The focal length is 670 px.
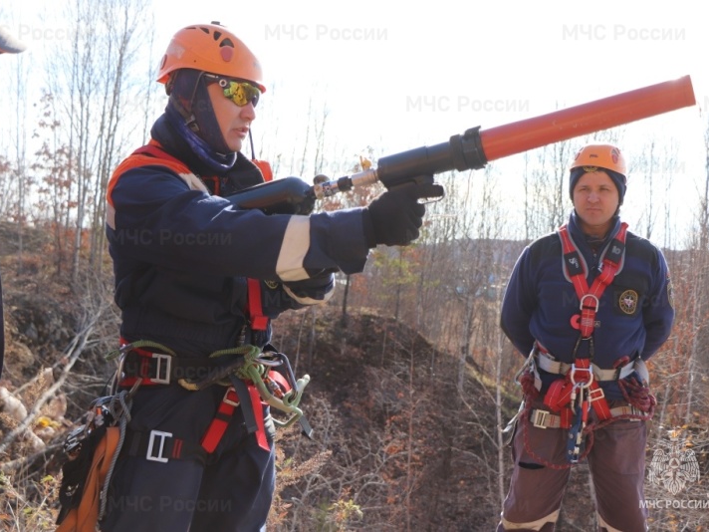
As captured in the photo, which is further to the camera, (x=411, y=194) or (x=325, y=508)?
(x=325, y=508)

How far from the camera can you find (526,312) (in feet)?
15.1

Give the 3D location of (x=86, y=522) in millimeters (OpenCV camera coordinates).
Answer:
(-993, 949, 2480)

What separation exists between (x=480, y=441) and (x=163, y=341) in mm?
19133

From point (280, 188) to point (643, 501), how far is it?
3.08 meters

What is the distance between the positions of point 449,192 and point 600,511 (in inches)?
896

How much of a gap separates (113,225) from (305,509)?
8830 mm

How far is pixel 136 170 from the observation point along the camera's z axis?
2.46m

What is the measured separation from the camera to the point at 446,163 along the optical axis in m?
2.51

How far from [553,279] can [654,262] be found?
67cm

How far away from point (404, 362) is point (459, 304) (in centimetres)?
694

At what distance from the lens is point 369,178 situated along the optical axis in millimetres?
2567

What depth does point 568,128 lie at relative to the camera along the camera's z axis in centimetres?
255

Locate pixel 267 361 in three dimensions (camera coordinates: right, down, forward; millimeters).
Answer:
(-369, 402, 2838)

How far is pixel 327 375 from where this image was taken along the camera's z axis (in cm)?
2226

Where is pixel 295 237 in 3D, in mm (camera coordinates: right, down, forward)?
(-196, -94, 2214)

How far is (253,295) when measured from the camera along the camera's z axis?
277cm

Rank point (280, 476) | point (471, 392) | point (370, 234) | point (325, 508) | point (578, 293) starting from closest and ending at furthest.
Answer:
point (370, 234) < point (578, 293) < point (280, 476) < point (325, 508) < point (471, 392)

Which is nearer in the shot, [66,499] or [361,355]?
[66,499]

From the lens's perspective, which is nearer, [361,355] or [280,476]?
[280,476]

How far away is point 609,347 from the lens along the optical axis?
4.16m

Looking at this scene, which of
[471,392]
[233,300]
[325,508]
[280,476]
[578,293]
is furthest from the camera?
[471,392]

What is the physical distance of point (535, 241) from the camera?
14.9ft
